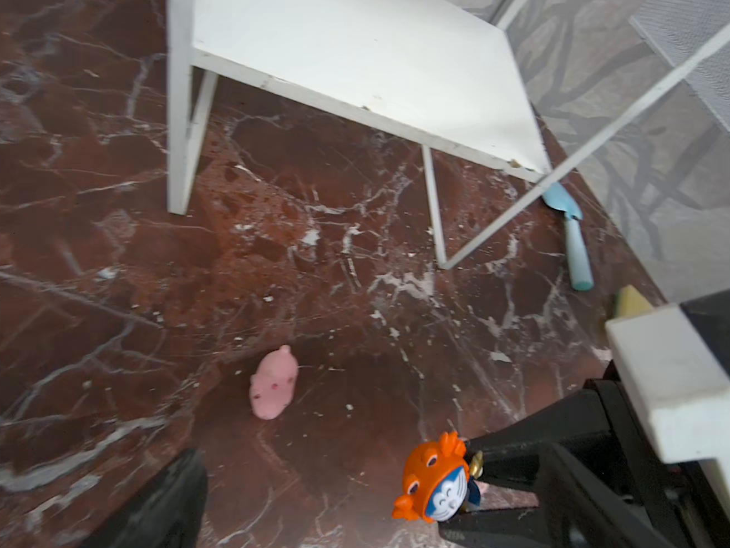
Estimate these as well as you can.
(1) If the pink pig drifted to the right in the image, would it gain clearance from the orange-hatted figurine?
[1] yes [2] no
Solution: [2] no
(2) If a text caption were centered exactly between the pink pig and the orange-hatted figurine, on which side of the caption would the orange-hatted figurine be: right or left?
[1] left [2] right
Solution: [2] right
(3) Would the orange-hatted figurine need a longer hook than the pink pig to pull it in to the camera?
[1] yes [2] no
Solution: [2] no
(4) To make 'the pink pig is ___ the camera than the orange-hatted figurine' false, which would you put in the blank, closer to or farther from?
[1] farther from [2] closer to
Solution: [2] closer to
